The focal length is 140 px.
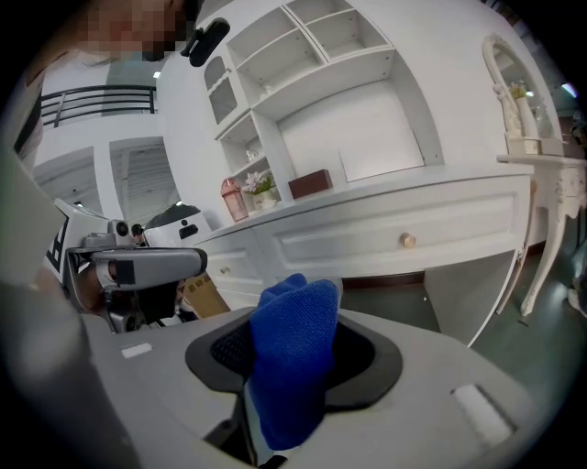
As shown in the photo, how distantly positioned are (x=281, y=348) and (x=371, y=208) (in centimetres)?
20.8

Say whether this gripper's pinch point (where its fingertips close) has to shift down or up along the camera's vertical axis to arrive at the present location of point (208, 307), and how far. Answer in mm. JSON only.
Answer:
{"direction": "down", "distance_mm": 375}

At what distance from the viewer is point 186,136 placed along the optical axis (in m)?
1.019

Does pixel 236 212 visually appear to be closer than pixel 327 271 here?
No

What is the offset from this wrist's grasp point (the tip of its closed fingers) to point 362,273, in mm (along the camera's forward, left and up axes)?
(132, -132, -13)

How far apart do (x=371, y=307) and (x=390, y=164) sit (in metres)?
0.818

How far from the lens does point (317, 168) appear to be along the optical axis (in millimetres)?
732

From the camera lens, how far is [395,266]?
0.678 feet

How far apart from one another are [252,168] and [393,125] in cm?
75.7

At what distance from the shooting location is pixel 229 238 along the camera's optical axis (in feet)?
1.183

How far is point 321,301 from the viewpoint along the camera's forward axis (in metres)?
0.081

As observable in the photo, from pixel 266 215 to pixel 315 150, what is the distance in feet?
2.100

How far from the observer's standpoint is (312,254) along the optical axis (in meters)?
0.270

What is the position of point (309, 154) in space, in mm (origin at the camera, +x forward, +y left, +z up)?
(719, -80, 483)

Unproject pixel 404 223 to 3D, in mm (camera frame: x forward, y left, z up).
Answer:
(178, -167, 23)

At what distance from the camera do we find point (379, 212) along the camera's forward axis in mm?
189

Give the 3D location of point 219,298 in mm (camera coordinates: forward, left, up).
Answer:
(779, 488, -387)

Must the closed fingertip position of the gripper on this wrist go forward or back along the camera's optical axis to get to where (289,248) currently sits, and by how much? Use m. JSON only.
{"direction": "forward", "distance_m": 0.181}

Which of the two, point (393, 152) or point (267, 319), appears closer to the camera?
point (267, 319)

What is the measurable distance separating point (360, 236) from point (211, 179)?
1.369 metres

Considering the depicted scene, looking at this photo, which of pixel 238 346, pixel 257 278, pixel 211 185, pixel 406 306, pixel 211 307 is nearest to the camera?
pixel 238 346

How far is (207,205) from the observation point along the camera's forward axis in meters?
1.271

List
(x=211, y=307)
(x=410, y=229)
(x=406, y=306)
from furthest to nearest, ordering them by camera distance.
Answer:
(x=211, y=307) → (x=406, y=306) → (x=410, y=229)

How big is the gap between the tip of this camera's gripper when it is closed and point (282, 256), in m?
0.202

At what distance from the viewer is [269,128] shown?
2.005 feet

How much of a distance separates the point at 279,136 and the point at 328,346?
2.994ft

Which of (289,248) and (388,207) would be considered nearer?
(388,207)
